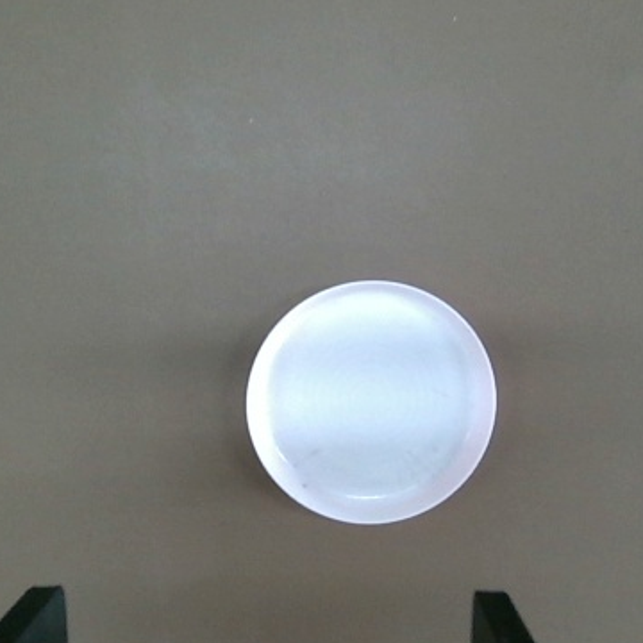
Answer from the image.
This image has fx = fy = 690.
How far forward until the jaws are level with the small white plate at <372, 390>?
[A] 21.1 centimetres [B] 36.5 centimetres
B
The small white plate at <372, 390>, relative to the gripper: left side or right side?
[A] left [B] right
B
